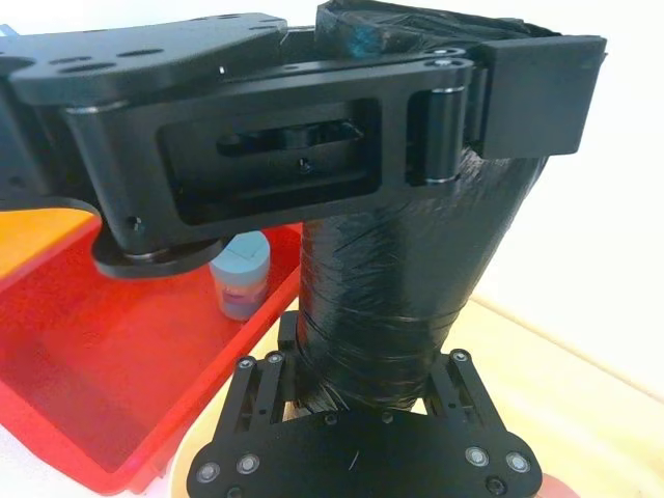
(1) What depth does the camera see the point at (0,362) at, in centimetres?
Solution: 31.9cm
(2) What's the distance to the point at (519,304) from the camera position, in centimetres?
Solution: 33.2cm
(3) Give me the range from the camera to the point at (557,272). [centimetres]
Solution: 29.6cm
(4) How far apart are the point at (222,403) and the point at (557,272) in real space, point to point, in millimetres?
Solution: 249mm
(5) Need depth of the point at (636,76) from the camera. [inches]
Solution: 7.8in
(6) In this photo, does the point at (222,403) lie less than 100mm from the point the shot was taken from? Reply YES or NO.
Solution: NO
